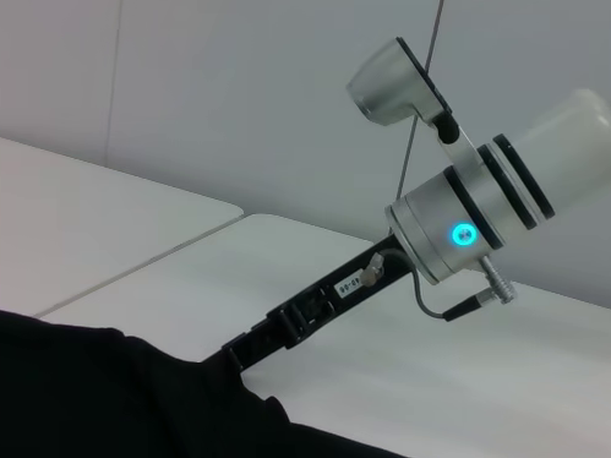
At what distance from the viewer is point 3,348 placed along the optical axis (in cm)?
47.7

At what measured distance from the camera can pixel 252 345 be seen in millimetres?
483

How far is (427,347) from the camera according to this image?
607mm

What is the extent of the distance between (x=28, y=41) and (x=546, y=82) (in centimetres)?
62.2

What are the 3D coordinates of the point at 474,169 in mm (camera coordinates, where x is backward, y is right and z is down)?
(-442, 100, -35)

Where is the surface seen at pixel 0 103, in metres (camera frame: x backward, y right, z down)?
(-0.963, -0.391, -0.162)

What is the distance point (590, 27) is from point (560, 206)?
0.39 metres

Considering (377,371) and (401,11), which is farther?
(401,11)

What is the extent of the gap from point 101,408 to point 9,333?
0.353 ft

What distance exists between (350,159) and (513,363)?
13.00 inches

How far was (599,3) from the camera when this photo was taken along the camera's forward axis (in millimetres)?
742

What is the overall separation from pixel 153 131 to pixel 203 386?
20.62 inches

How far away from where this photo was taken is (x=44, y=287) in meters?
0.57

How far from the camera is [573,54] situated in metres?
0.76

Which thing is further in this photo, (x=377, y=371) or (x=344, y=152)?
(x=344, y=152)

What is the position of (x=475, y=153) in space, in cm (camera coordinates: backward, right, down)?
(-44.4, 10.1, -4.5)

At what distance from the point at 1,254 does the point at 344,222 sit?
39.1cm

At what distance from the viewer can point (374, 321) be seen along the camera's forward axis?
0.64 m

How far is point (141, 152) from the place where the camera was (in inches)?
36.55

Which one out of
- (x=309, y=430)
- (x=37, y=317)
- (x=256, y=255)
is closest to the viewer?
(x=309, y=430)

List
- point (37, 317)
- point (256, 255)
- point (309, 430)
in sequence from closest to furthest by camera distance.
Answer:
point (309, 430) → point (37, 317) → point (256, 255)

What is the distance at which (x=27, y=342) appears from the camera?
0.49 m

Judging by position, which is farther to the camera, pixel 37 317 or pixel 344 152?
pixel 344 152
